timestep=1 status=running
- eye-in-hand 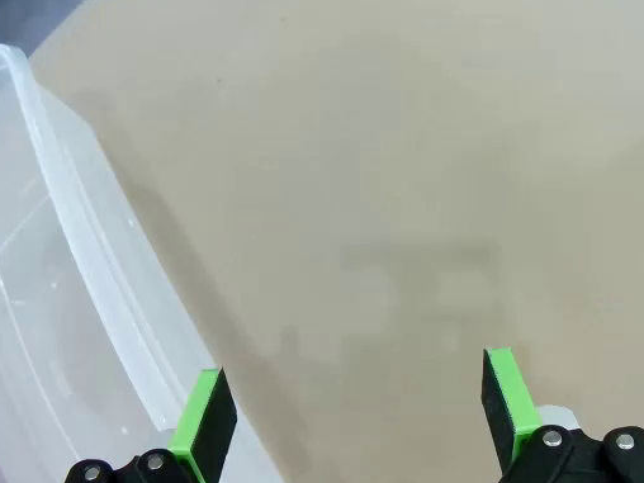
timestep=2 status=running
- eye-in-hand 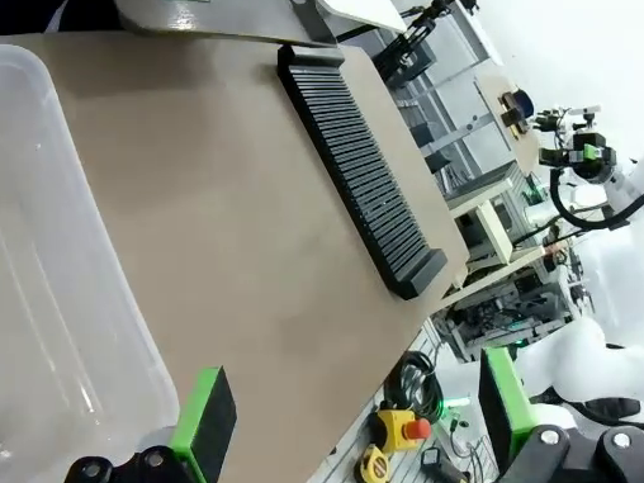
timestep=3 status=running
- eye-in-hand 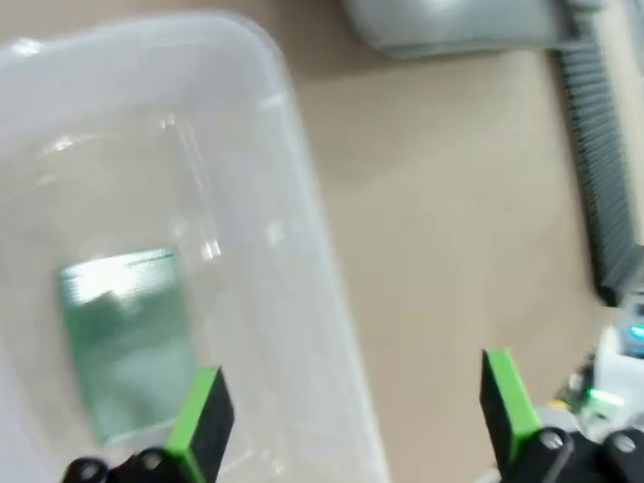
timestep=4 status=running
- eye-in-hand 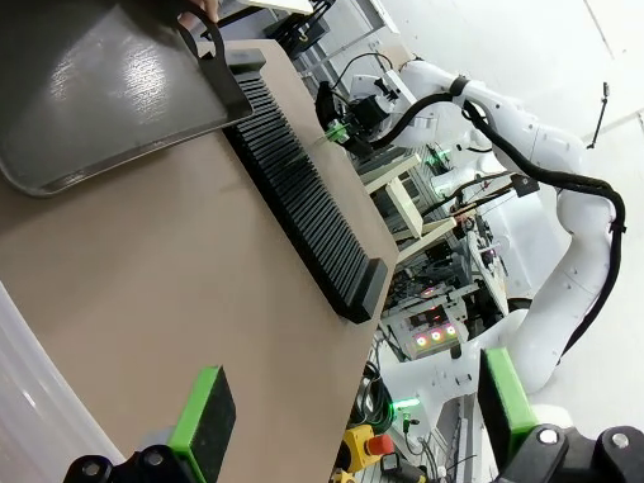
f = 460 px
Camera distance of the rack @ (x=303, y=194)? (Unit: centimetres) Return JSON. {"value_cm": 75.6}
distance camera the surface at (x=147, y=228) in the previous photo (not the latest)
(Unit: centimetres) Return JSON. {"value_cm": 29.2}
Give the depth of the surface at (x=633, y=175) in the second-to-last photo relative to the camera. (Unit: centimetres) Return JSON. {"value_cm": 69.3}
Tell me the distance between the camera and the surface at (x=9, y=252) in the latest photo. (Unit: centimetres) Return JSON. {"value_cm": 31.0}
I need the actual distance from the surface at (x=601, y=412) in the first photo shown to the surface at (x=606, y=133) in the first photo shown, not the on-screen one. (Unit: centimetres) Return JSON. {"value_cm": 16.0}
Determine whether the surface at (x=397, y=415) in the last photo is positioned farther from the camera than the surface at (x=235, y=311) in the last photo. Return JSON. {"value": true}
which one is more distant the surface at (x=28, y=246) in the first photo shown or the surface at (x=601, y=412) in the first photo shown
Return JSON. {"value": "surface at (x=28, y=246) in the first photo shown"}
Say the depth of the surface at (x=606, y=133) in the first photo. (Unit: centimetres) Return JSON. {"value_cm": 22.8}
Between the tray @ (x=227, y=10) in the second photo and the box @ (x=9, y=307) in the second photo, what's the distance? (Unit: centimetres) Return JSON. {"value_cm": 47.8}
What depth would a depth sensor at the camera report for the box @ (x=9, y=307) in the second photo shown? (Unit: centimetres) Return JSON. {"value_cm": 31.8}
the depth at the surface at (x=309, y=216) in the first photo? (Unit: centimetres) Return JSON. {"value_cm": 25.8}
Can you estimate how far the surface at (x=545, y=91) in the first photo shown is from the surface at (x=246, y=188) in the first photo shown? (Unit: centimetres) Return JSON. {"value_cm": 18.7}
